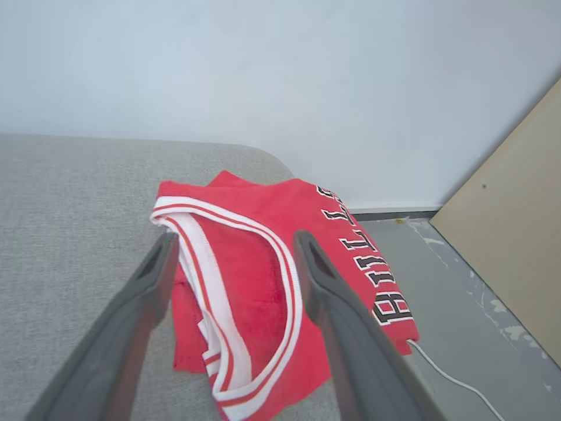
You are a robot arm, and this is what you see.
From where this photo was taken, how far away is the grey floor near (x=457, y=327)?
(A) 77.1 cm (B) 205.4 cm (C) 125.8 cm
A
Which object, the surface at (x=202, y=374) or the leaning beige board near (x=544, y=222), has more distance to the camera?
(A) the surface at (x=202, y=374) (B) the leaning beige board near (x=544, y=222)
B
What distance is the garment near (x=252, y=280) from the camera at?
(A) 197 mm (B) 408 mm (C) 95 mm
A
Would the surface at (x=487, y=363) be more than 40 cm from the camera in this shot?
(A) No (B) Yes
B
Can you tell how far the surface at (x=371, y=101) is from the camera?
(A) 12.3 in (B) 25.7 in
B
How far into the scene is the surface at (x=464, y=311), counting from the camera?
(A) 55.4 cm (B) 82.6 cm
B
